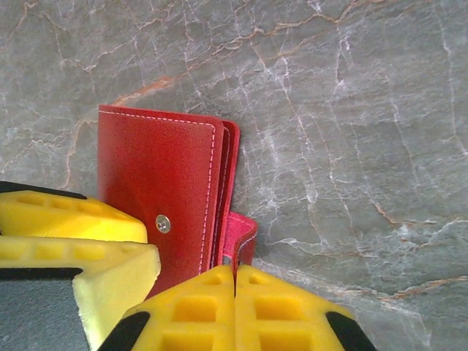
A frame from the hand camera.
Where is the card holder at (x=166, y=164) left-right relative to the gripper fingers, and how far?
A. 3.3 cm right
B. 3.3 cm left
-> B
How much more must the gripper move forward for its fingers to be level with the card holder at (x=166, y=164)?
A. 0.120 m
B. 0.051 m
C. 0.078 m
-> B
